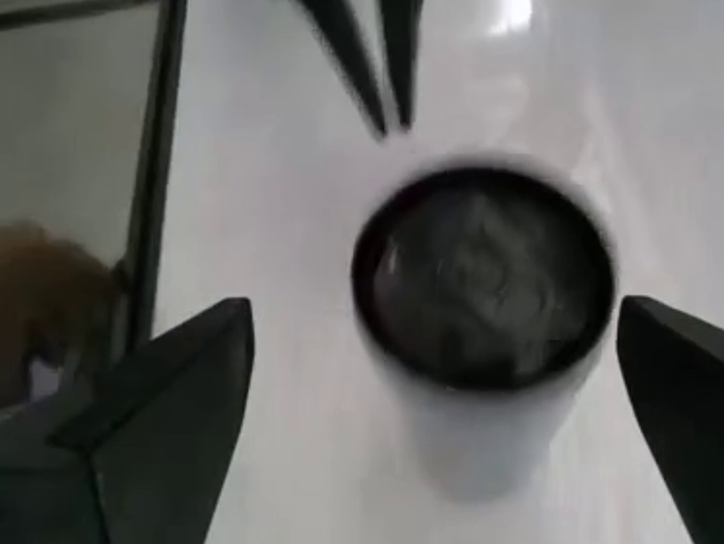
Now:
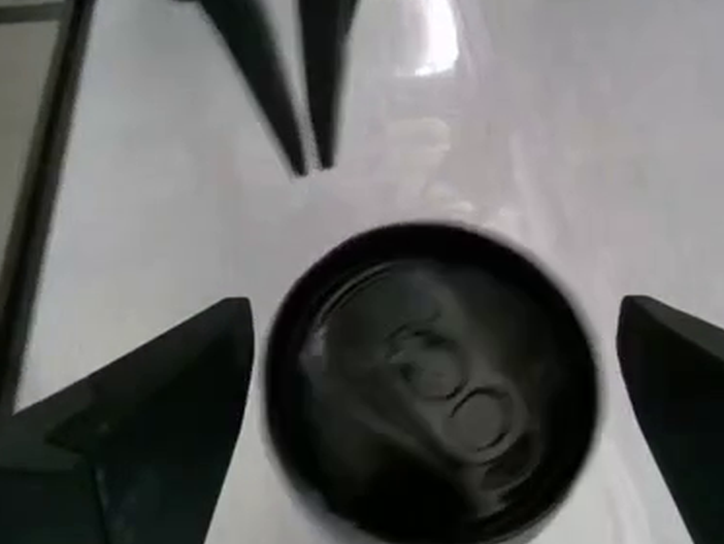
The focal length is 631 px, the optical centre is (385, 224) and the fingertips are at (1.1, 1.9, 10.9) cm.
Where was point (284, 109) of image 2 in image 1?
[368, 85]
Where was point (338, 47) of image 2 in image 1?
[413, 29]
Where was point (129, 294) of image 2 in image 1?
[239, 242]
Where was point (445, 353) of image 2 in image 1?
[494, 260]
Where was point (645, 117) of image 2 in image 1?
[714, 57]
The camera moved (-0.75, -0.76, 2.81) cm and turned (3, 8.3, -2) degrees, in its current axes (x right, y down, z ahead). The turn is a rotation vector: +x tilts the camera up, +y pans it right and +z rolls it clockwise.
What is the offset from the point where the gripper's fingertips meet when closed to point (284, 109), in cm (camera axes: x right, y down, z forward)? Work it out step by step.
Same point in image 1: (368, 85)
Lens distortion: small
Corrected for the turn = (368, 85) rotated by (-3, -8.3, 2) degrees = (281, 116)
Parallax in y = 116 - 109 = 7 px, too small to triangulate
Estimated depth ≈ 16.9 cm
Right of the camera = (x - centre x) * depth / focal length = (284 - 385) * 16.9 / 631 = -2.7 cm
Down from the camera = (y - centre y) * depth / focal length = (109 - 224) * 16.9 / 631 = -3.1 cm
From the fingertips = (right, down, depth) - fingertips = (-2.7, -3.1, 16.9) - (1.1, 1.9, 10.9) = (-3.8, -5.0, 6.0) cm
Between the fingers? no
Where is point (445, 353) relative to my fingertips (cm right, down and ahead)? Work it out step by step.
Same point in image 1: (494, 260)
Lens distortion: small
Corrected for the turn = (494, 260) rotated by (-3, -8.3, 2) degrees = (400, 295)
Parallax in y = 295 - 353 = -58 px
Pixels from centre = 295 - 224 = 71 px
Depth = (focal length * move down - pixels from centre * move ahead) / parallax = (631 * (-0.76) - 71 * 2.81) / (-58) = (-479.56 - 199.51) / (-58) = -679.07 / (-58) = 11.7 cm
Right of the camera = (x - centre x) * depth / focal length = (445 - 385) * 11.7 / 631 = 1.1 cm
Down from the camera = (y - centre y) * depth / focal length = (353 - 224) * 11.7 / 631 = 2.4 cm
From the fingertips = (right, down, depth) - fingertips = (1.1, 2.4, 11.7) - (1.1, 1.9, 10.9) = (0.0, 0.5, 0.8) cm
Between the fingers? maybe
